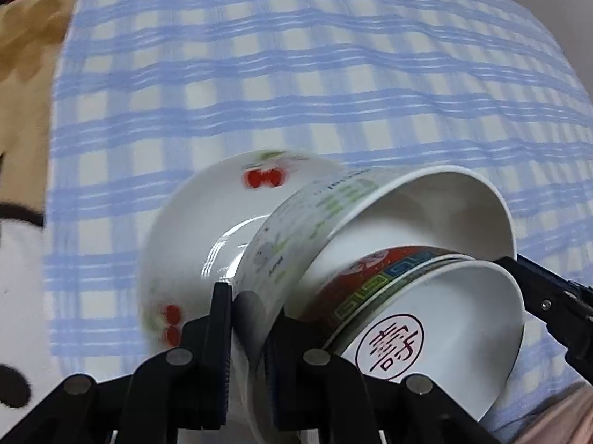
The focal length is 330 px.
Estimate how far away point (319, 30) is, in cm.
30.3
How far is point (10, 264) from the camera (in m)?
0.227
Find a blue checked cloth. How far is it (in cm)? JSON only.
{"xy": [194, 60], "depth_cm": 28.9}
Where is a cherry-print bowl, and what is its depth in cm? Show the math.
Pixel: (197, 239)
Opposite edges: (138, 309), (286, 150)
Size in the image = √((286 - 138)² + (309 - 150)²) = 217 px
Actual size ≈ 14.8 cm
Distance from the camera = focal length · actual size / size in the image = 330 · 14.8 / 217 = 22.5 cm
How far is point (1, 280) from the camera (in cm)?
22.3
